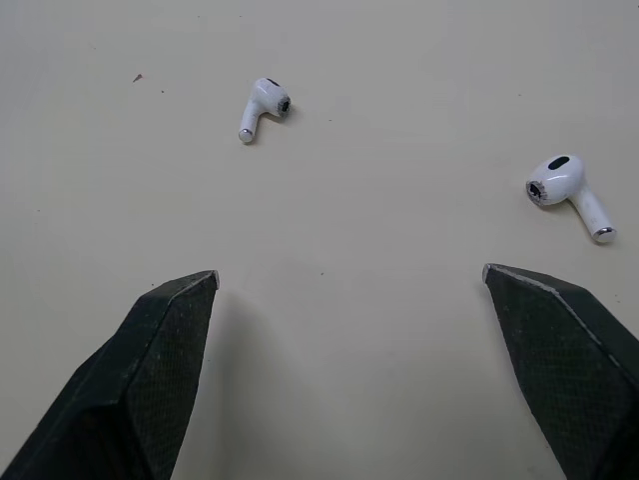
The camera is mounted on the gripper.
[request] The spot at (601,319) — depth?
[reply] ~6.6cm.
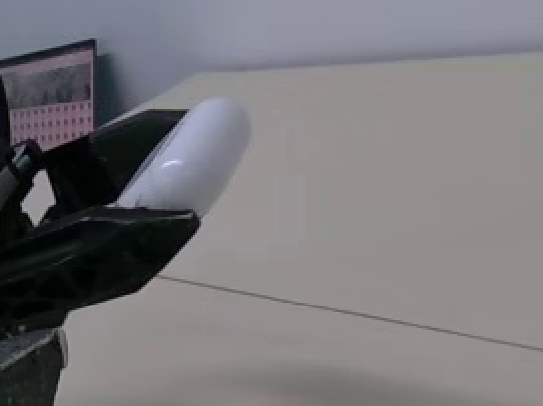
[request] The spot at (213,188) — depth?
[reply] ~23.2cm.
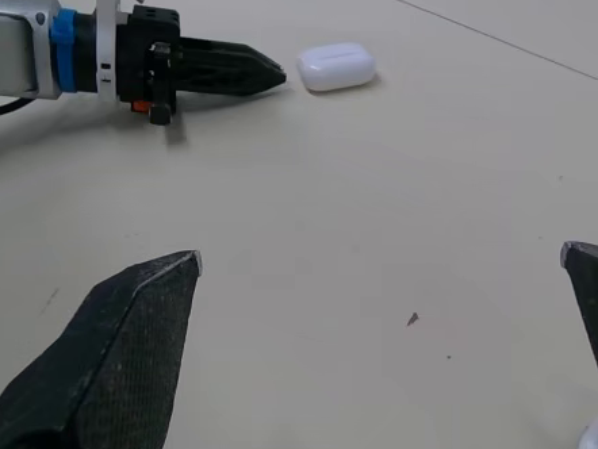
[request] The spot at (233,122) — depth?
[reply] ~33.1cm.
